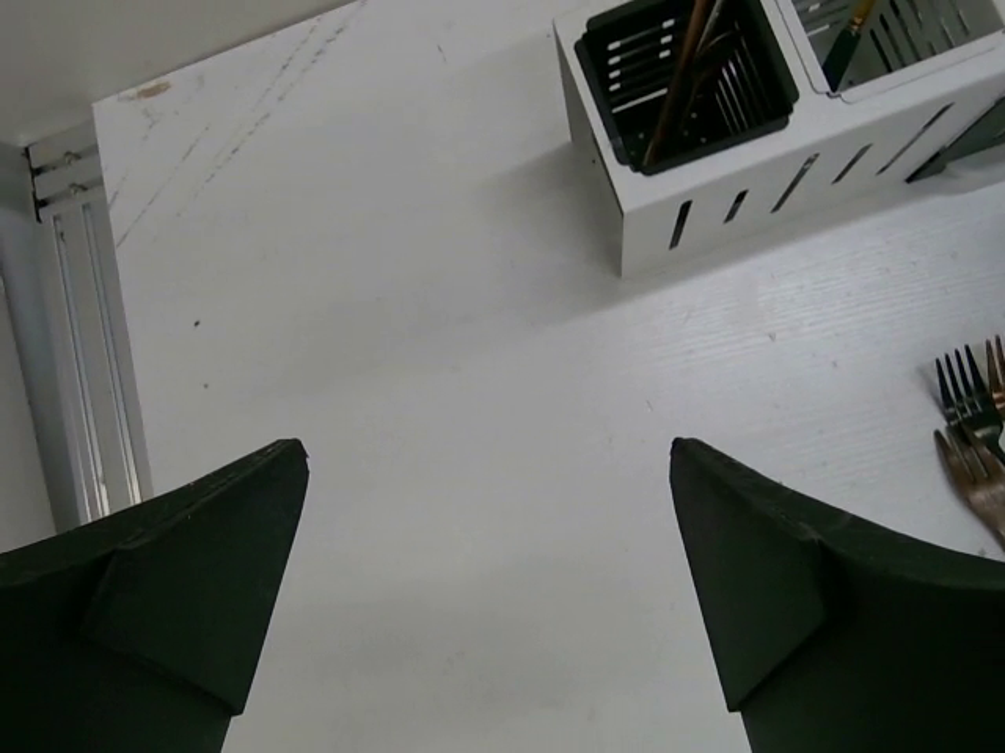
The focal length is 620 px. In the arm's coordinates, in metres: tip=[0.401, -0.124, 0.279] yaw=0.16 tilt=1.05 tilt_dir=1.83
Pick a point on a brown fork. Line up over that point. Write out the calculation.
Brown fork: pixel (975, 471)
Going straight down, the gripper lands at: (568, 469)
Error right in the picture ≈ 0.237 m
Error up in the picture ≈ -0.005 m
Picture right, in the arm's axes = (cos(yaw), sin(yaw)) = (cos(0.16), sin(0.16)) = (0.987, 0.159)
Picture up, in the arm's axes = (-sin(yaw), cos(yaw)) = (-0.159, 0.987)
Move = error right · picture right + error up · picture up = 0.237 · (0.987, 0.159) + (-0.005) · (-0.159, 0.987) = (0.235, 0.033) m
Target = tip + move = (0.401, -0.124) + (0.235, 0.033) = (0.636, -0.091) m
Length of the move = √(0.235² + 0.033²) = 0.237 m
Lined up before moving (within 0.02 m)? 0.237 ≥ 0.02, so no
